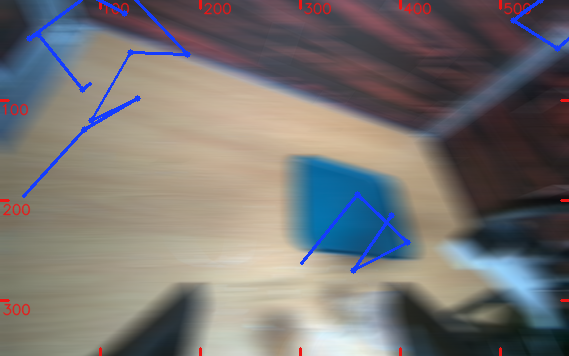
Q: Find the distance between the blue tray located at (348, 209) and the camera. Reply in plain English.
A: I'd estimate 47.8 cm.
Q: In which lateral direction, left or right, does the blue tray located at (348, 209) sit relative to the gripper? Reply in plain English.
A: For the blue tray located at (348, 209), it's right.
